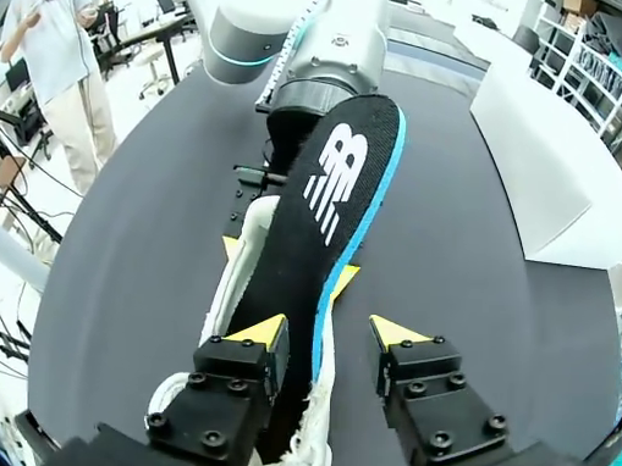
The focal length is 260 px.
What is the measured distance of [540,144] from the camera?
229 millimetres

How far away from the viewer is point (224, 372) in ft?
0.246

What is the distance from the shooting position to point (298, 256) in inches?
4.82

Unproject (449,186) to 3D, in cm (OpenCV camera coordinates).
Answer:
(19.5, -6.6, 32.2)

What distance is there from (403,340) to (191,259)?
0.778 feet

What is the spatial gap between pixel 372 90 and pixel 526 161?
10.36 inches

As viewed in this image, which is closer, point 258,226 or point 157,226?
point 258,226

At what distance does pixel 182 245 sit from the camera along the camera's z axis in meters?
0.263

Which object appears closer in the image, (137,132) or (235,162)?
(235,162)

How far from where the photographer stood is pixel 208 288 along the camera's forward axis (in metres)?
0.240

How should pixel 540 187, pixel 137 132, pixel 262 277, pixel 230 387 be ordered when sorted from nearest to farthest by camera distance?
1. pixel 230 387
2. pixel 262 277
3. pixel 540 187
4. pixel 137 132

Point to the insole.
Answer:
(330, 198)

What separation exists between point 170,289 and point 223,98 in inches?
14.43

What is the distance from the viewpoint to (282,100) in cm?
15.2

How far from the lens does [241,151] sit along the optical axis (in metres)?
0.341

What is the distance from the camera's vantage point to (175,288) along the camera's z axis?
23.8 centimetres

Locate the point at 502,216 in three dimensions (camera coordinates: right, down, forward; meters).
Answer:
(0.278, -0.022, 0.298)

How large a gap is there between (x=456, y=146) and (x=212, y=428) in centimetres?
46.7
